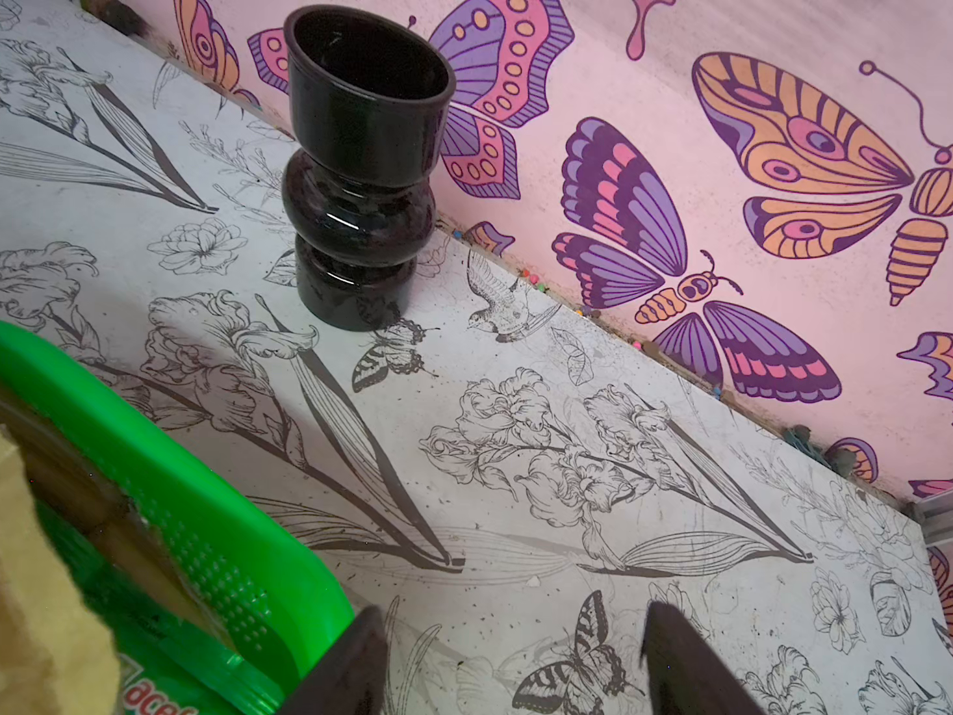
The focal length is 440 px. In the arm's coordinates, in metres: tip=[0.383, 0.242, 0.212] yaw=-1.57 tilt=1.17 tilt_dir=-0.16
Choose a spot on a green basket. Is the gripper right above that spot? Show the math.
Green basket: at (265, 583)
Where the gripper would land: (392, 706)
Offset right in the picture ≈ -0.069 m
Offset up in the picture ≈ 0.031 m
Picture right, in the arm's axes = (cos(yaw), sin(yaw)) = (cos(-1.57), sin(-1.57)) = (0.001, -1.000)
Picture up, in the arm's axes = (-sin(yaw), cos(yaw)) = (1.000, 0.001)
Move = offset right · picture right + offset up · picture up = -0.069 · (0.001, -1.000) + 0.031 · (1.000, 0.001) = (0.031, 0.069) m
Goal = tip + move = (0.383, 0.242) + (0.031, 0.069) = (0.414, 0.311) m
Distance to move = √(0.031² + 0.069²) = 0.076 m
Lined up (within 0.02 m)? 0.076 ≥ 0.02, so no
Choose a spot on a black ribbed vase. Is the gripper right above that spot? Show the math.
Black ribbed vase: at (351, 218)
Where the gripper would land: (392, 706)
Offset right in the picture ≈ -0.087 m
Offset up in the picture ≈ 0.234 m
Picture right, in the arm's axes = (cos(yaw), sin(yaw)) = (cos(-1.57), sin(-1.57)) = (0.001, -1.000)
Picture up, in the arm's axes = (-sin(yaw), cos(yaw)) = (1.000, 0.001)
Move = offset right · picture right + offset up · picture up = -0.087 · (0.001, -1.000) + 0.234 · (1.000, 0.001) = (0.234, 0.087) m
Goal = tip + move = (0.383, 0.242) + (0.234, 0.087) = (0.617, 0.329) m
Distance to move = √(0.234² + 0.087²) = 0.250 m
Lined up (within 0.02 m)? 0.250 ≥ 0.02, so no
